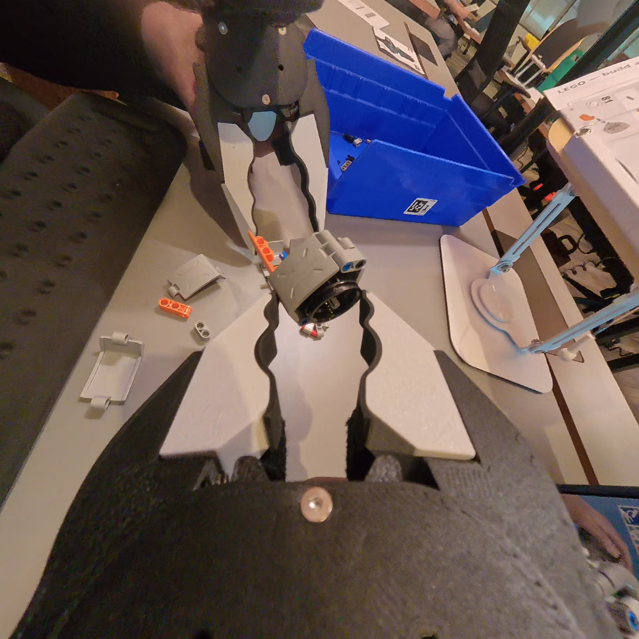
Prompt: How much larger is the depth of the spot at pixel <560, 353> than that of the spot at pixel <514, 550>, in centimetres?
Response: 25.8 cm.

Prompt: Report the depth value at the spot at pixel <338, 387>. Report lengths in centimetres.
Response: 23.9 cm.

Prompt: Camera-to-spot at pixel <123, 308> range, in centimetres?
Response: 20.0 cm.

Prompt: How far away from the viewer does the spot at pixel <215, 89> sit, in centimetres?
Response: 18.8 cm.

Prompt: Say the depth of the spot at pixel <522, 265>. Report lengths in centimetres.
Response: 49.2 cm.

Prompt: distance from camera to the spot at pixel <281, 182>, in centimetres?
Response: 33.6 cm.

